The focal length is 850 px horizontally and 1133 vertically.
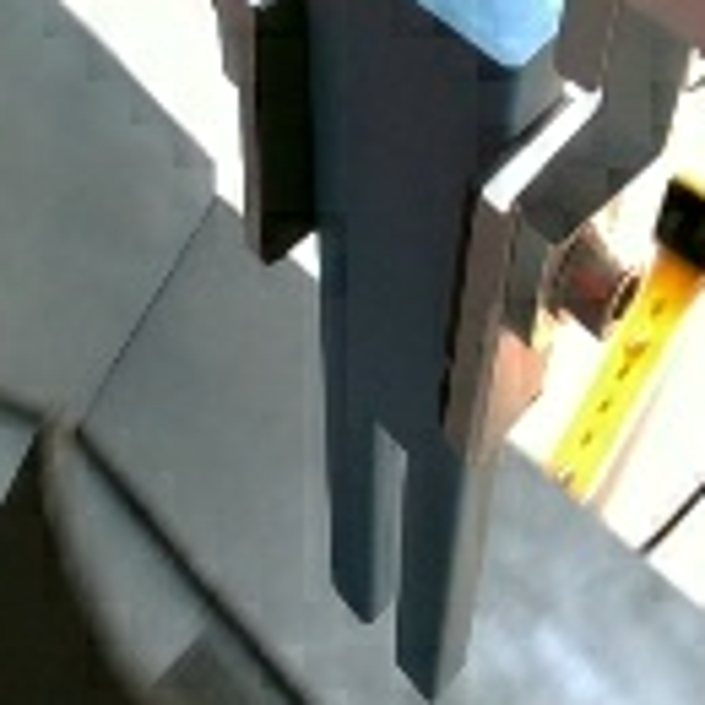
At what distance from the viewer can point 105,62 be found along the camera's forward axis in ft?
1.841

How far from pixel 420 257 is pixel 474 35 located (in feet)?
0.103

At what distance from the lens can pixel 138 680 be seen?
170mm

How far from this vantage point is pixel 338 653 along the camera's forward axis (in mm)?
410

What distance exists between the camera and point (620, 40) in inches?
3.86

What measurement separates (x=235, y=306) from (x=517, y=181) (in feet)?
1.556

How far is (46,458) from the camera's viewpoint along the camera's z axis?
0.631 feet

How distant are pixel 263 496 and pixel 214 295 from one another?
5.77 inches

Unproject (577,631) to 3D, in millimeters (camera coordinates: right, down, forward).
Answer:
(117, 109, 435)

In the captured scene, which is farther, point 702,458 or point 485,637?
point 702,458

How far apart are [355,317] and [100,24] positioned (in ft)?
2.698

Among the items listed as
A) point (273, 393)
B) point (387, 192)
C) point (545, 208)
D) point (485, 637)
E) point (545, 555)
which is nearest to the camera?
point (545, 208)

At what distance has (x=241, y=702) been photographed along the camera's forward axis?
0.873 feet

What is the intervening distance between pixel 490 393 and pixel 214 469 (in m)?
0.369

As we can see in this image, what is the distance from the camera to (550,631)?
43.3cm

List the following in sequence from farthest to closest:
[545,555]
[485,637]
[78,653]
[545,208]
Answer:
[545,555] → [485,637] → [78,653] → [545,208]

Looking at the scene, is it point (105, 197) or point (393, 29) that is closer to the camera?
point (393, 29)

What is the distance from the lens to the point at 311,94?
0.458ft

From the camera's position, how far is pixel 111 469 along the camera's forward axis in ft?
1.556

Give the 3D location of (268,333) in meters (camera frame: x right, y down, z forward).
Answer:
(-0.055, -0.008, 0.559)

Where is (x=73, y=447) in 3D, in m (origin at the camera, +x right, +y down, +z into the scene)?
(-0.161, 0.041, 0.483)

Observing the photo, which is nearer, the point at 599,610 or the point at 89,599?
the point at 89,599

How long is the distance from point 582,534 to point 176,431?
23.8 centimetres
